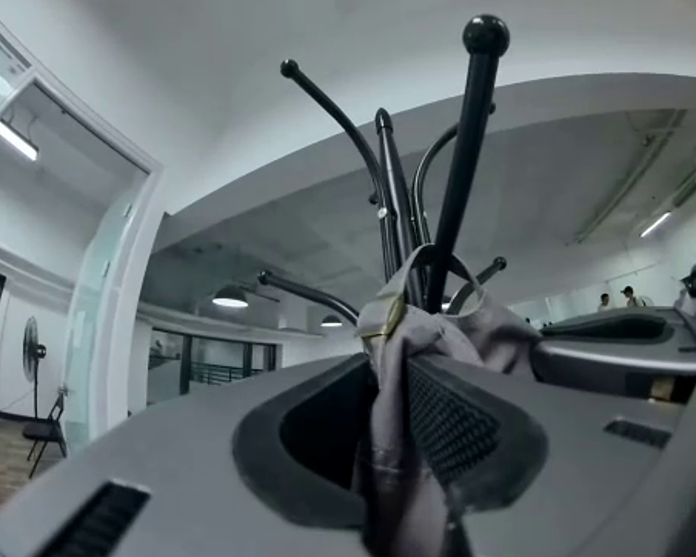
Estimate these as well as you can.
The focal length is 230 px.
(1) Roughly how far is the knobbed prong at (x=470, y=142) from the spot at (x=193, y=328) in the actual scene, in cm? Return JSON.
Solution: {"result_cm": 517.8}
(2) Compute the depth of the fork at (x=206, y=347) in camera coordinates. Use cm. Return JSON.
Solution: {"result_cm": null}
